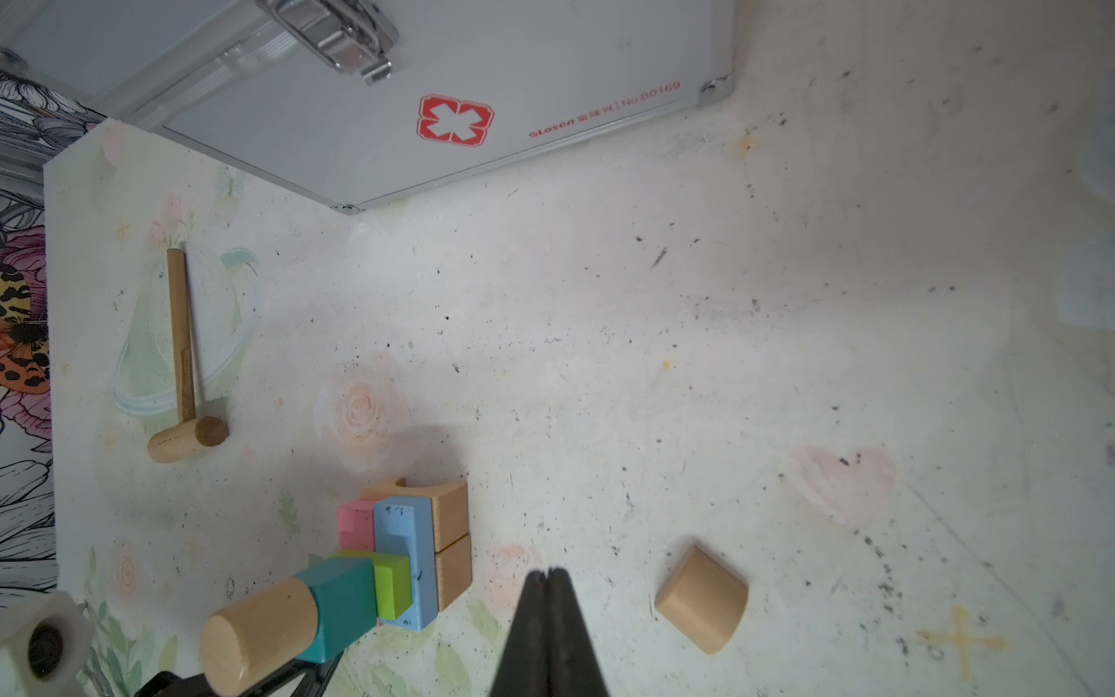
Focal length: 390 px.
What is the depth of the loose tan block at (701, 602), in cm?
16.8
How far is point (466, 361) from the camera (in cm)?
24.3
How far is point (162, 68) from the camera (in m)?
0.147
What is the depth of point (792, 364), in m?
0.174
